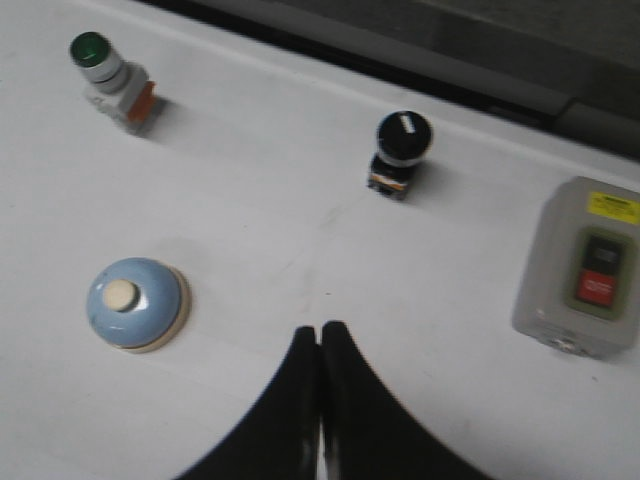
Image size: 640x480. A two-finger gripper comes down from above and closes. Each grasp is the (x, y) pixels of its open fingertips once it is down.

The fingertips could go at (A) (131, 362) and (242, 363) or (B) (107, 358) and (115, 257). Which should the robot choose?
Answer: B

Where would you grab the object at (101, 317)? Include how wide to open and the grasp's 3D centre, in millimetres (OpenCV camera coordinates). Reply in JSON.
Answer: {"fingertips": [[114, 365], [170, 250]], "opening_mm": 80, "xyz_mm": [-118, 50, 323]}

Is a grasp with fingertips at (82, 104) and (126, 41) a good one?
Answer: Yes

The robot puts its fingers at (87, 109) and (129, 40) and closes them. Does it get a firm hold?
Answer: Yes

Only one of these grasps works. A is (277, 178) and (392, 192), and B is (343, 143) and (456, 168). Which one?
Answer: B

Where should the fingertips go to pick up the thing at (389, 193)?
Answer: [[358, 147], [439, 168]]

